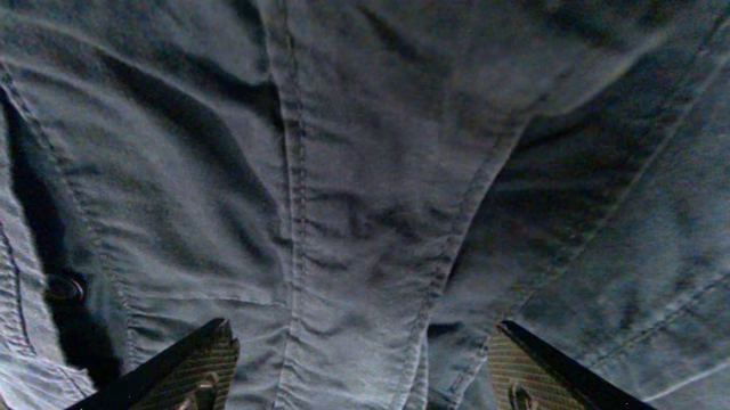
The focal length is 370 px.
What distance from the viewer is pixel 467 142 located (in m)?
0.071

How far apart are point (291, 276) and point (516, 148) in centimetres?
6.3

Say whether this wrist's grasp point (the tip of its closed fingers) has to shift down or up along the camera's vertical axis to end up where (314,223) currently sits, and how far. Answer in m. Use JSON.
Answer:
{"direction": "up", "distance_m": 0.030}

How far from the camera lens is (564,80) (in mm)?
65

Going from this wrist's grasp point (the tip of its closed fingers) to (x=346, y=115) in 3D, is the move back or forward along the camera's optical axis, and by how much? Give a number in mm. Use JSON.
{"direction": "back", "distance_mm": 25}

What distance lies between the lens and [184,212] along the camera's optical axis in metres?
0.088

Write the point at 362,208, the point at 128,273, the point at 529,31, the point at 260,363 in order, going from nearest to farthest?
the point at 529,31 → the point at 362,208 → the point at 128,273 → the point at 260,363

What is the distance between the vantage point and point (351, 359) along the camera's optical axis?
0.115 metres

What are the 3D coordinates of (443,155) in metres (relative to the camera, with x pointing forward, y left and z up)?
(0.073, -0.016, 0.009)

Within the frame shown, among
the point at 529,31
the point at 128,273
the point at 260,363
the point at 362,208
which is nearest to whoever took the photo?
the point at 529,31

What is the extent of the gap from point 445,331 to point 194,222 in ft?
0.254

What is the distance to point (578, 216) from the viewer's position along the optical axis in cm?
8.3

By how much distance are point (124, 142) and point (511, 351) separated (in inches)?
3.81

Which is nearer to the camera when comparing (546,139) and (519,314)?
(546,139)

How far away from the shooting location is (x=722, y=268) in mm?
77

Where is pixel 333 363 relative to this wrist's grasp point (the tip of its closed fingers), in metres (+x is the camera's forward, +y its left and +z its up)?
(0.022, 0.009, -0.016)

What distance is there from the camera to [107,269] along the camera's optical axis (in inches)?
4.04

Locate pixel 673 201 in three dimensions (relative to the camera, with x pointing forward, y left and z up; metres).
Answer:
(0.075, -0.064, 0.001)

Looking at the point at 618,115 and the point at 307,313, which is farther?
the point at 307,313

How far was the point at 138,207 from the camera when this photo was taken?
0.291ft

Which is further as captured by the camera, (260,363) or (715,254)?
(260,363)

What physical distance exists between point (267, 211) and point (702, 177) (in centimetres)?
9.1

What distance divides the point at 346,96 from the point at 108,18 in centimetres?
4.4

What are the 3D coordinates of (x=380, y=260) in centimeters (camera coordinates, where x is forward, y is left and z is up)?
(9.0, -0.5, -1.4)

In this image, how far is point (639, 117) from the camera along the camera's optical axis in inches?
2.73

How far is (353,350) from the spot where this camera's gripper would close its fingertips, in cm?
2.0

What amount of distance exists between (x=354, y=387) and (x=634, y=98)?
0.112m
